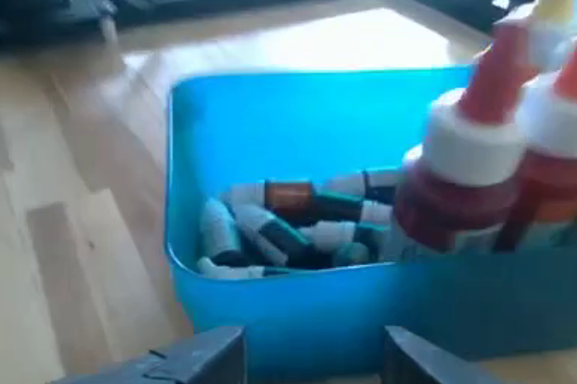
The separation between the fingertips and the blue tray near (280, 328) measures 46 millimeters.
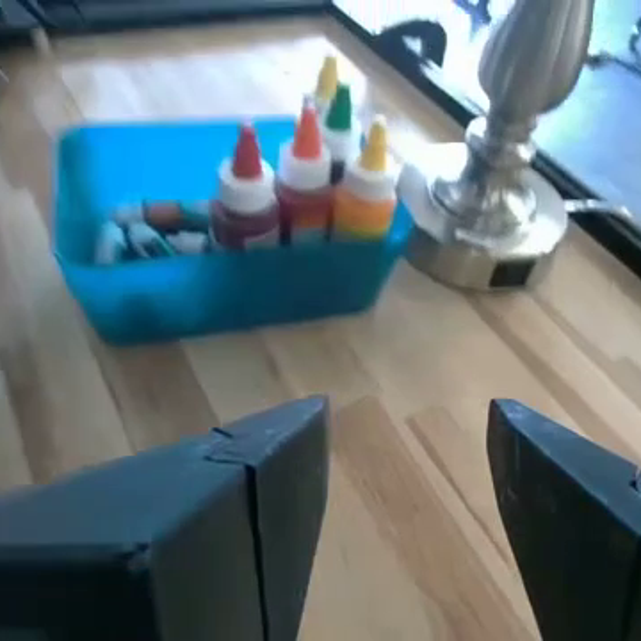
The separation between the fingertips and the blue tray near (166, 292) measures 217 millimeters.
